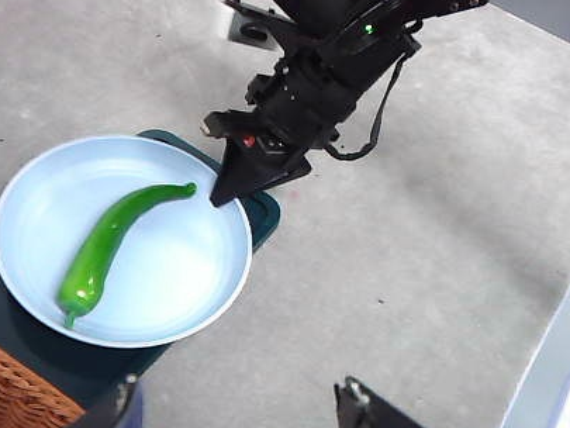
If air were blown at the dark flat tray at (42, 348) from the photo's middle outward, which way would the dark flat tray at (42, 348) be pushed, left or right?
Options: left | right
left
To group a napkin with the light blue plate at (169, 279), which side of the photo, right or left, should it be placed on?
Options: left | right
left
